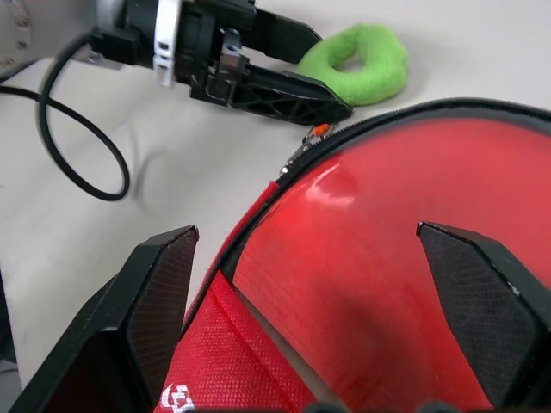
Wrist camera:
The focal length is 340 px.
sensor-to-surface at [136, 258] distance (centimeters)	7.5
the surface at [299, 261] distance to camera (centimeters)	15.6
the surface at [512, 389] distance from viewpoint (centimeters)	6.4
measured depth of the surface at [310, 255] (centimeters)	15.6
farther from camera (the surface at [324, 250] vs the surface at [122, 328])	surface at [324, 250]
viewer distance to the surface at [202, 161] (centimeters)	23.7
